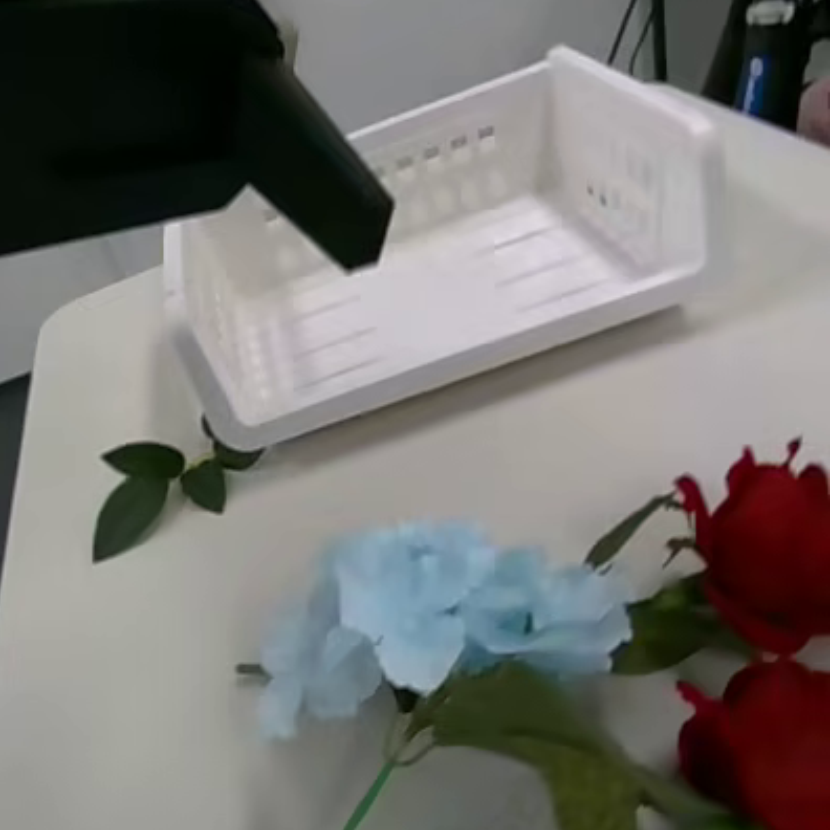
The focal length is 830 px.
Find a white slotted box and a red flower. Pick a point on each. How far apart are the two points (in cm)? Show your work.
White slotted box: pixel (566, 195), depth ≈ 71.2 cm
Red flower: pixel (768, 554), depth ≈ 34.7 cm
Gap in the image plane ≈ 28.0 cm
Depth gap = 71.2 - 34.7 = 36.5 cm
Distance = sqrt(gap in the image plane^2 + depth gap^2) = sqrt(28.0^2 + 36.5^2) = 46.0 cm
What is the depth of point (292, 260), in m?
0.754
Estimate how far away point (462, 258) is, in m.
0.700
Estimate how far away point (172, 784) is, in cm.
41.0
